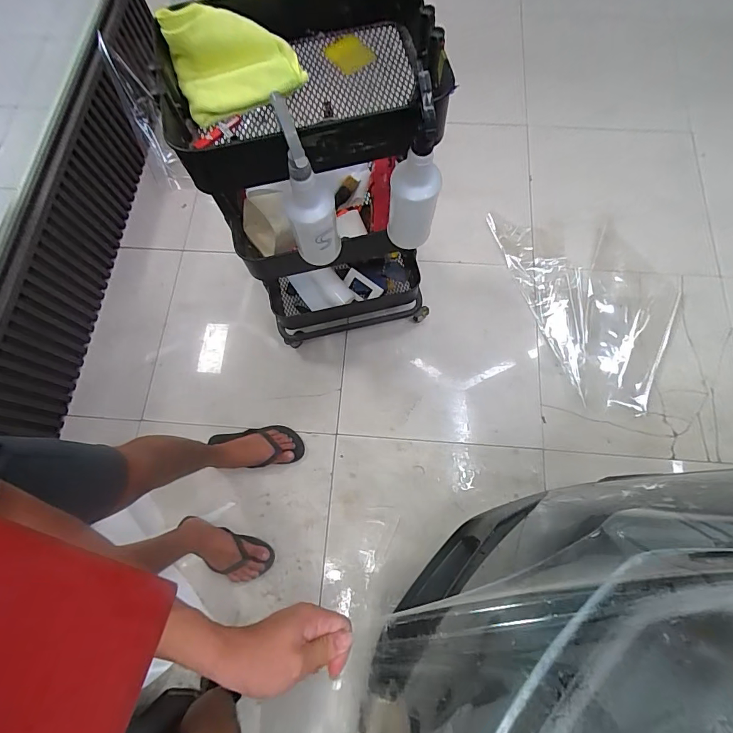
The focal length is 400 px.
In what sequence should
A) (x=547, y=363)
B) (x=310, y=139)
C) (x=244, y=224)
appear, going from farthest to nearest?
(x=547, y=363) > (x=244, y=224) > (x=310, y=139)

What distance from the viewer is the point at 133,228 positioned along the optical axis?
1436 millimetres

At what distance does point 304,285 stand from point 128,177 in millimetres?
841

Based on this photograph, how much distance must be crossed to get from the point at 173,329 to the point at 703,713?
1415 mm

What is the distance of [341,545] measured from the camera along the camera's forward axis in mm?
1101

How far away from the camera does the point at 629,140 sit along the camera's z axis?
4.943ft

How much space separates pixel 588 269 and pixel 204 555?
142.7cm

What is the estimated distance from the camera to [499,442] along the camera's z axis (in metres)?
1.19

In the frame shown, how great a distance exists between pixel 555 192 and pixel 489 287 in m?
0.50

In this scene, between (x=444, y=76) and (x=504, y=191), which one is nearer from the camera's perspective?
(x=444, y=76)

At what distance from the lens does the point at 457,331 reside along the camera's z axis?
1318mm

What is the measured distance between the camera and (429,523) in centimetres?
109.9

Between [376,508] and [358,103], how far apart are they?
0.95 meters

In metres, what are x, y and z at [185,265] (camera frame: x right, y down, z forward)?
(-0.631, -0.351, 1.407)

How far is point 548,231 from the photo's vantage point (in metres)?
1.37

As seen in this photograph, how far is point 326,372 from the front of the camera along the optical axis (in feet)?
4.12

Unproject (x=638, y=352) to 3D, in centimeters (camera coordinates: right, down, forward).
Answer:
(83.6, -4.3, 124.1)

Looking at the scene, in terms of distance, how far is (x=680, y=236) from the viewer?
1.36 metres

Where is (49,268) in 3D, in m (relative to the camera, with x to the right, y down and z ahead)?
(-0.907, -0.279, 1.155)

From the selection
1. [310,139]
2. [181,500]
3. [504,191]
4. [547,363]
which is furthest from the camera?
[504,191]

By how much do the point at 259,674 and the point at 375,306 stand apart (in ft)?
3.01

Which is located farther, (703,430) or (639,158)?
(639,158)

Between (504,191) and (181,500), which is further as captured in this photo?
(504,191)
